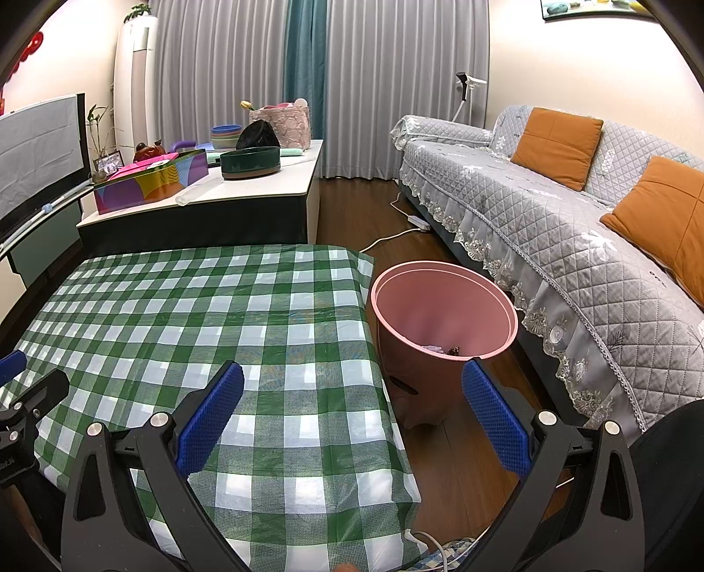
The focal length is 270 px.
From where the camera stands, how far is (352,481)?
0.172 meters

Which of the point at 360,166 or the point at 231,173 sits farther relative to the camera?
the point at 360,166

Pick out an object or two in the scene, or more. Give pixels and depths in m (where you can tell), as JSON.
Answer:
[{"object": "sofa", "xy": [572, 211], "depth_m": 0.476}, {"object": "white cable", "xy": [396, 233]}, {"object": "pink bin", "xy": [445, 308], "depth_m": 0.543}]

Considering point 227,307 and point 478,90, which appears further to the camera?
point 478,90

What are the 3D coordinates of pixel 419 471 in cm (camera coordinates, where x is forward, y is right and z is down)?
(43.3, 13.4, 36.0)

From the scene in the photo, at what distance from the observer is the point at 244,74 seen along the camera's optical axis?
5.035ft

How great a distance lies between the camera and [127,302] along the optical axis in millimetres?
327

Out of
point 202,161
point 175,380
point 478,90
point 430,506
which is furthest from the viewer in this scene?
point 478,90

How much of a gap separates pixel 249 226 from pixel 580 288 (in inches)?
25.20

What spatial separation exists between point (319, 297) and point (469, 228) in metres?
0.688

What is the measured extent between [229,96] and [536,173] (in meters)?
2.250

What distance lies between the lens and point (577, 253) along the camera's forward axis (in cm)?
39.4

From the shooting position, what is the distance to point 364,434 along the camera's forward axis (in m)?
0.209

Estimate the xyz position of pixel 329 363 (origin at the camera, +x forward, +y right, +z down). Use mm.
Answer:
(272, -23, 77)

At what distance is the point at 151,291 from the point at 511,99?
7.708 feet

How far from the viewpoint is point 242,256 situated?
44.9 cm

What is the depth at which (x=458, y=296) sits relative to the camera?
518 millimetres

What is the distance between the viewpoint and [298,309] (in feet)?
1.115
